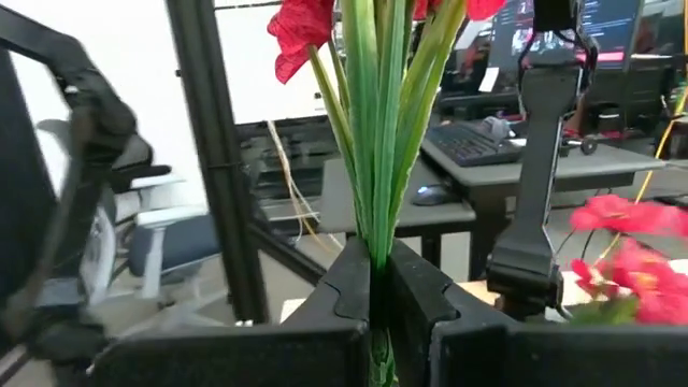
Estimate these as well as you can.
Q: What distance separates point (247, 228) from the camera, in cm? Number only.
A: 38.8
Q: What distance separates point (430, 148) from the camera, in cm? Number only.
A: 103.4
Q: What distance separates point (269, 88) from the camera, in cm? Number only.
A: 274.8
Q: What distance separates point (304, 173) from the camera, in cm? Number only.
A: 322.5
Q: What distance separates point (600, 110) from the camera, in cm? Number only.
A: 184.3
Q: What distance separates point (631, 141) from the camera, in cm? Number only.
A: 192.9
